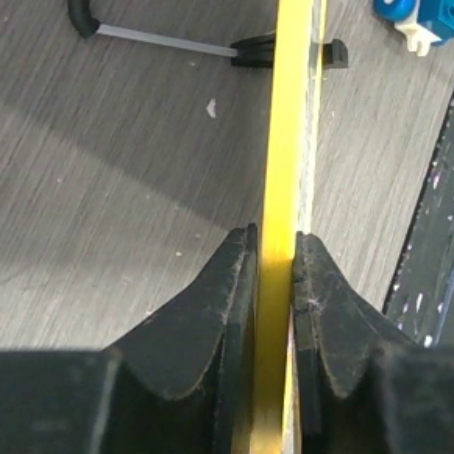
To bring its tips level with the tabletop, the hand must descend 20 cm.
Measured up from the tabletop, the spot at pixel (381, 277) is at 0 cm.
